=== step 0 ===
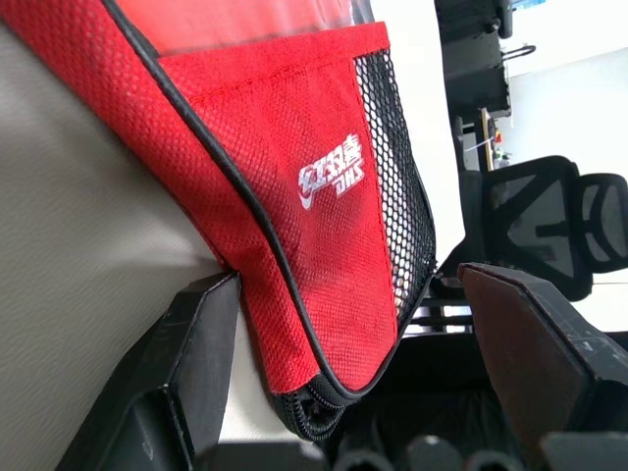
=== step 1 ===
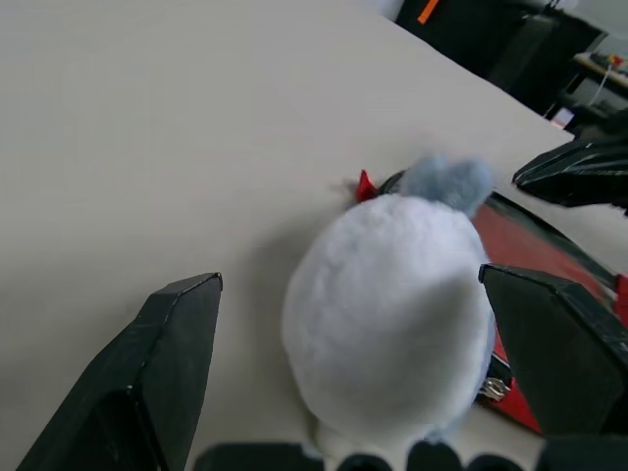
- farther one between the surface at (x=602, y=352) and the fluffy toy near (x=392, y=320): The fluffy toy near (x=392, y=320)
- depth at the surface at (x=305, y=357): 10.9 centimetres
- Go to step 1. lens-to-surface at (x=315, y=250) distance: 11.6 centimetres
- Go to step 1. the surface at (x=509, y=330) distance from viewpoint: 9.0 centimetres
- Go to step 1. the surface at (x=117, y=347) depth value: 6.5 centimetres
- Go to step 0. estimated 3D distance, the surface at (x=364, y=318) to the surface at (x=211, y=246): 8.2 centimetres
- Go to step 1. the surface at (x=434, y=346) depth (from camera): 9.8 centimetres
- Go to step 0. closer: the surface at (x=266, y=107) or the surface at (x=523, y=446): The surface at (x=523, y=446)
